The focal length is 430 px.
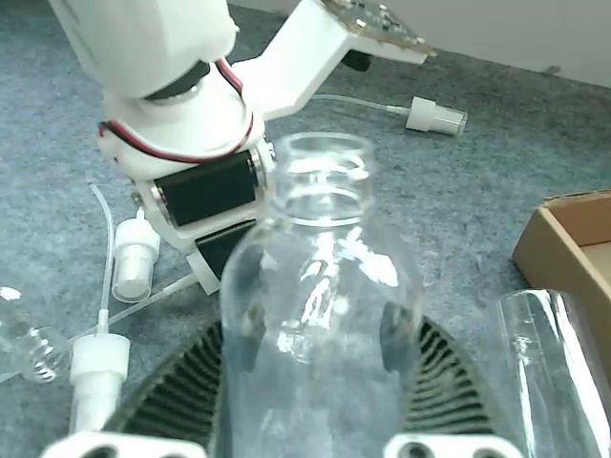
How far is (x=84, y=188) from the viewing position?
0.899ft

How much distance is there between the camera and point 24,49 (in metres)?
0.392

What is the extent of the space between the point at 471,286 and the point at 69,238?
22.7cm

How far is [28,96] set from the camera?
13.37 inches

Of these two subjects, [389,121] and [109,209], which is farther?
[389,121]

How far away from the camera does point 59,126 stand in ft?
1.037

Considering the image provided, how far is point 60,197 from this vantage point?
10.52 inches

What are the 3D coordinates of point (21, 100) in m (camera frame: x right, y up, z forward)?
(-0.231, 0.101, 0.336)

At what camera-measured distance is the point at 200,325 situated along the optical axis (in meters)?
0.212

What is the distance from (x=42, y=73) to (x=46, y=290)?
0.234 metres

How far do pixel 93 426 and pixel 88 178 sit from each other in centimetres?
16.9

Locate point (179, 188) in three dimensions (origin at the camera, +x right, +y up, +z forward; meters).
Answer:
(-0.044, 0.013, 0.137)

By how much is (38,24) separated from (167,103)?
412mm

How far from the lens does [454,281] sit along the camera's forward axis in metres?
0.237

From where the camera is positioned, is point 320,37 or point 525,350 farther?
point 525,350

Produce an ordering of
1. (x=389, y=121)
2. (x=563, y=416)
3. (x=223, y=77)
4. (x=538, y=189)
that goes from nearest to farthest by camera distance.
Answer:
(x=223, y=77) → (x=563, y=416) → (x=538, y=189) → (x=389, y=121)

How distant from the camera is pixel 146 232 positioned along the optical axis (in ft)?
0.745

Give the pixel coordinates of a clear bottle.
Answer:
(320, 287)

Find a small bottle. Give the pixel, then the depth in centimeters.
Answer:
(24,344), 20.0 centimeters
